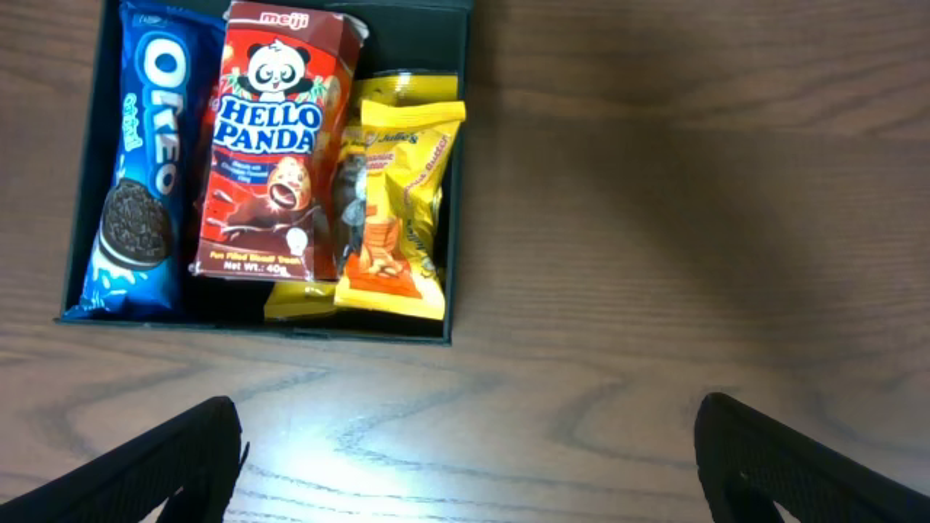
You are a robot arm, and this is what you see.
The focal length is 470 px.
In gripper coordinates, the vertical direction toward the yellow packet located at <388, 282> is down.
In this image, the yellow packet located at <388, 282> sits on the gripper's left.
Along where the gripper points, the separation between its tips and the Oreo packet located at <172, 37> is 203 millimeters.
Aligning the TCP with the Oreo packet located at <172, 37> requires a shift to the left.
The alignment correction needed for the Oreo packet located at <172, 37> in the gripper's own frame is 155 millimeters left and 76 millimeters up.
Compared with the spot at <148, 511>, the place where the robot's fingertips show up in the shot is higher.
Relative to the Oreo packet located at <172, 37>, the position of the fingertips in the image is lower.
